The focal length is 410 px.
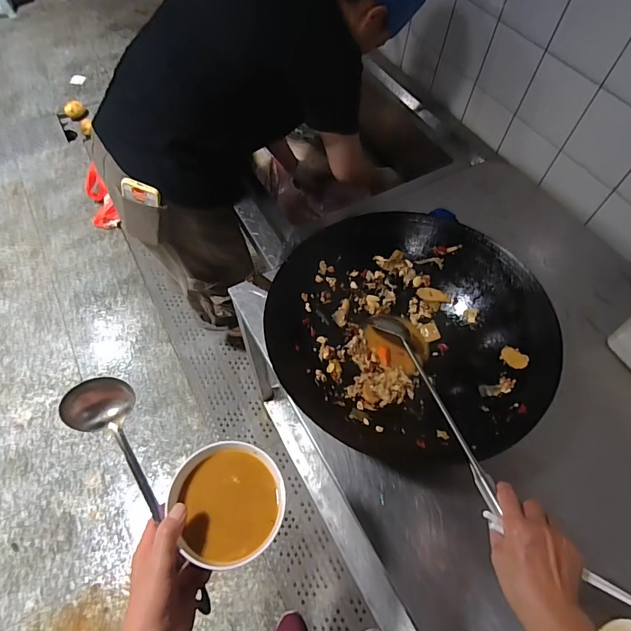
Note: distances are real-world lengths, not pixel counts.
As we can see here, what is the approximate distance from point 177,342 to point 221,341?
143 mm

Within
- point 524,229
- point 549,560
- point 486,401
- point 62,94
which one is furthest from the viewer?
point 62,94

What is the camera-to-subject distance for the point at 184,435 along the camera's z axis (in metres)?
1.25

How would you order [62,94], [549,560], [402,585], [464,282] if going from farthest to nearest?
[62,94], [464,282], [402,585], [549,560]

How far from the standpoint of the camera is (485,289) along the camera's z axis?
0.70 metres

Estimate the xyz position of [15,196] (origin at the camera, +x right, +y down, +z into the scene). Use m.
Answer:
(-1.025, -0.407, 1.412)

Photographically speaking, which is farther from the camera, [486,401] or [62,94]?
[62,94]

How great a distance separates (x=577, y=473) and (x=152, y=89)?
2.978 ft

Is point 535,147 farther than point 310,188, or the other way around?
point 310,188

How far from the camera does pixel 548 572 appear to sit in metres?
0.39

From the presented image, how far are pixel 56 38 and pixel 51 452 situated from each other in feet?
4.90

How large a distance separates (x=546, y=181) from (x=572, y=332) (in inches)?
13.02

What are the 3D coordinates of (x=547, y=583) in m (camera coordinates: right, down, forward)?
(0.218, 0.252, 0.388)

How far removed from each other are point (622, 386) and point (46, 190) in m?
1.70

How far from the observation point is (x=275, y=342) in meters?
0.60

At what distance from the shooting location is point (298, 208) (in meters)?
1.17

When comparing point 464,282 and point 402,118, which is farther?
point 402,118

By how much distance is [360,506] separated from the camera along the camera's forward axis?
0.60 metres

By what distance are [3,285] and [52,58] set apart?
0.89 m

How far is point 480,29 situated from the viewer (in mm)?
815

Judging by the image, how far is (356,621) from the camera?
1023mm

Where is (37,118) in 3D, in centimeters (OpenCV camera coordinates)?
(-99.6, -70.6, 147.9)

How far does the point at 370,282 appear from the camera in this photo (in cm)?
74.5
